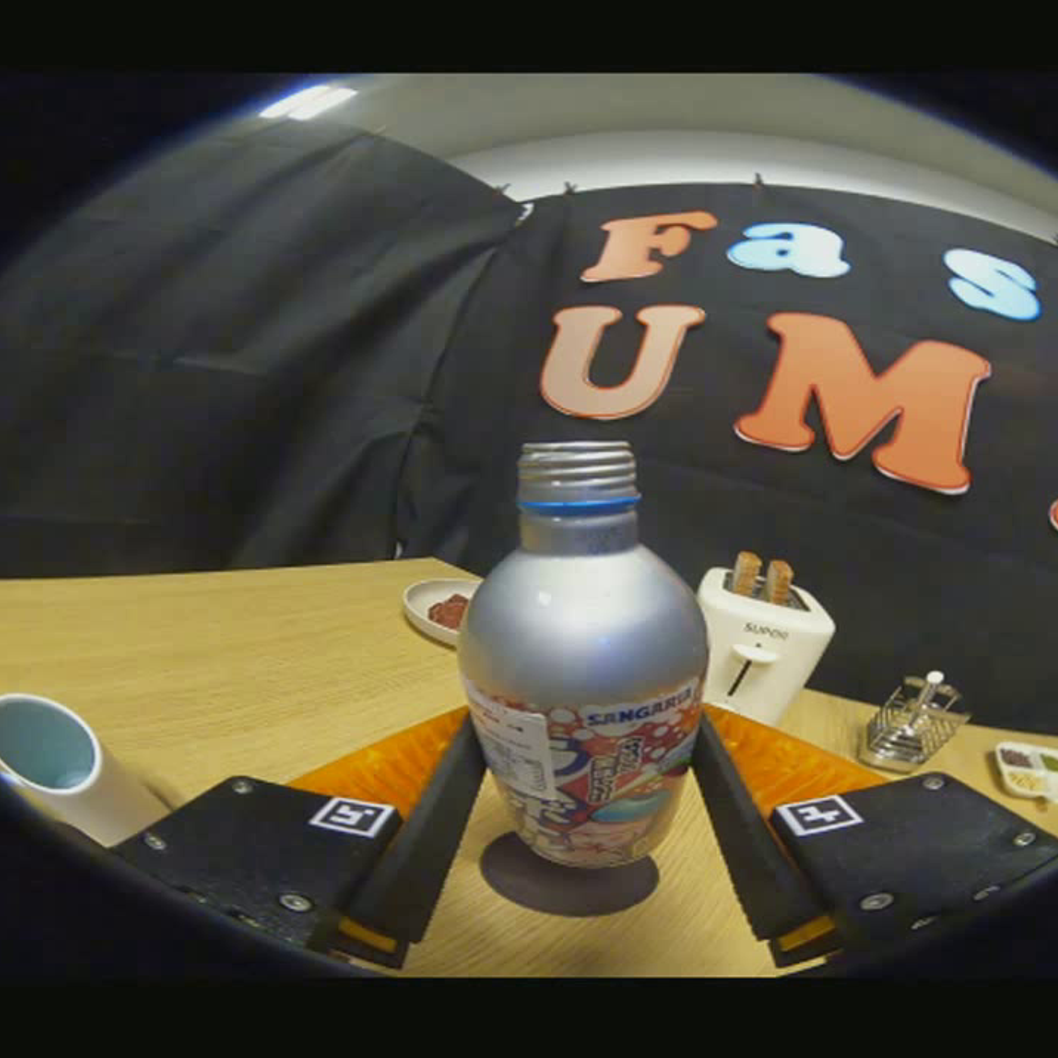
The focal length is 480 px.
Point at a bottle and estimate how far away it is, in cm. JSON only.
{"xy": [585, 627], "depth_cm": 10.0}
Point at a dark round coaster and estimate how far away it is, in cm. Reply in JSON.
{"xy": [559, 890], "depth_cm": 18.0}
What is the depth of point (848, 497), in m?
0.625
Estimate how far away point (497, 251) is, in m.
0.869
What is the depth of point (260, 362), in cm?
62.6
